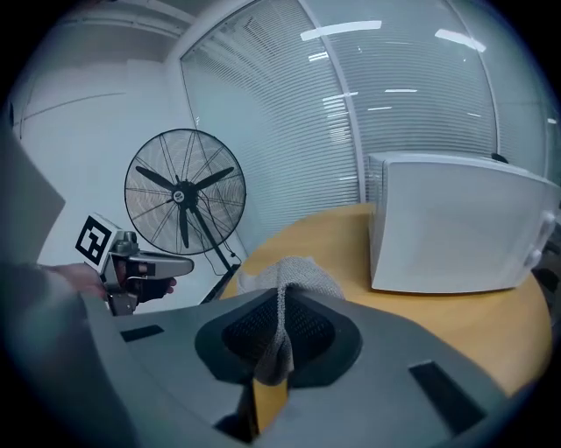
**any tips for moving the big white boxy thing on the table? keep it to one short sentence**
support it from both sides and keep it level, since it's too bulky to pinch with one gripper.

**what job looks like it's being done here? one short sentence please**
it looks like someone is using a gripper to wipe something down with a grey cloth.

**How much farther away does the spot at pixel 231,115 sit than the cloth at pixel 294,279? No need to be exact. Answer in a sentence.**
With the cloth at pixel 294,279 set to zero depth, the spot at pixel 231,115 sits at 0.64 meters.

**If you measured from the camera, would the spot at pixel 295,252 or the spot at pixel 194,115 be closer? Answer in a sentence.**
Of the spot at pixel 295,252 and the spot at pixel 194,115, the one in front from the camera's view is the spot at pixel 295,252.

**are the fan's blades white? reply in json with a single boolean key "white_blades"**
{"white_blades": false}

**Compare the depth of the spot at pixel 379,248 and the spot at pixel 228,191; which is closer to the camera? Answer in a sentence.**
Of the spot at pixel 379,248 and the spot at pixel 228,191, the shallower in depth is the spot at pixel 379,248.

